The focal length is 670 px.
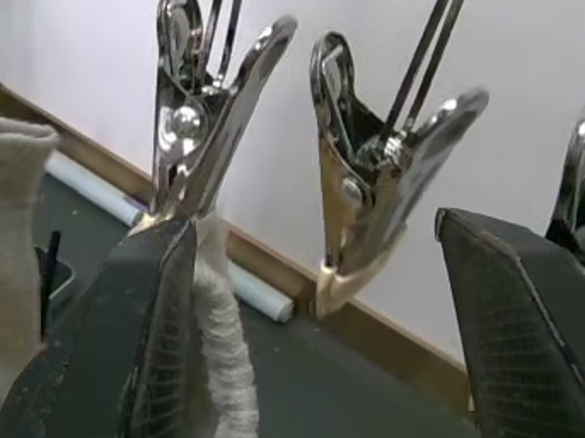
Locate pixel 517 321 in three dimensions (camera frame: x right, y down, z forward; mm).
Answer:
(26, 12, 79)

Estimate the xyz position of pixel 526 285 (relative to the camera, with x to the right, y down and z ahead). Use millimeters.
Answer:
(26, 7, 77)

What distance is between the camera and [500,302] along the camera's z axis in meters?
0.085

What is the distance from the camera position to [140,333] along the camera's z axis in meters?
0.071

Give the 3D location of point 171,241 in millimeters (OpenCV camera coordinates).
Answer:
(-17, 3, 91)

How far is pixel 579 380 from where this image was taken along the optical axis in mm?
67

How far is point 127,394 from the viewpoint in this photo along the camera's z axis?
6.5cm

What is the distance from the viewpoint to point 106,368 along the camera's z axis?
6.7 cm

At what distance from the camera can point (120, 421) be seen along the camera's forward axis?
0.063 metres

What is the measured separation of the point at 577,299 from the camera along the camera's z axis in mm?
76

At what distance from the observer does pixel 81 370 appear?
0.221 feet

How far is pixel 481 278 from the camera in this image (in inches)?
3.58
